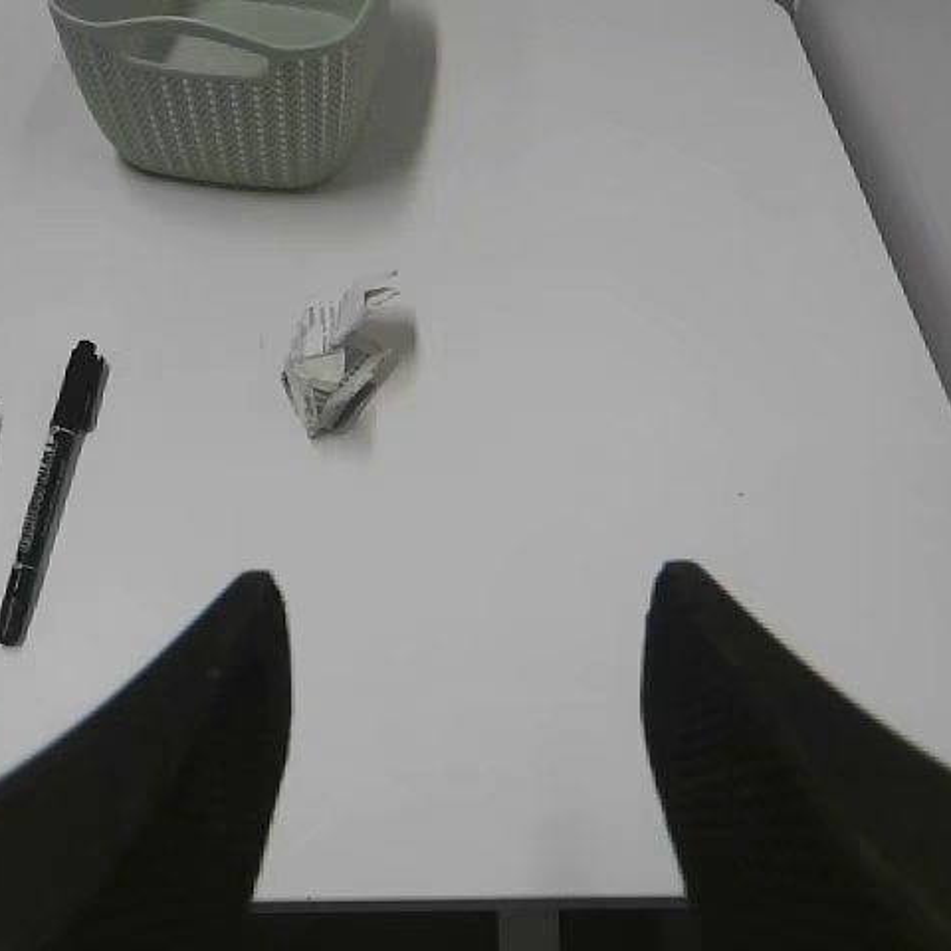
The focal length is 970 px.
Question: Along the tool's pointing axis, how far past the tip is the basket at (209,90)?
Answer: ~374 mm

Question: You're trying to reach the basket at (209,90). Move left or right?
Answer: left

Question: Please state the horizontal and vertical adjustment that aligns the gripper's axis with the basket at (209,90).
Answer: left by 113 mm; up by 34 mm

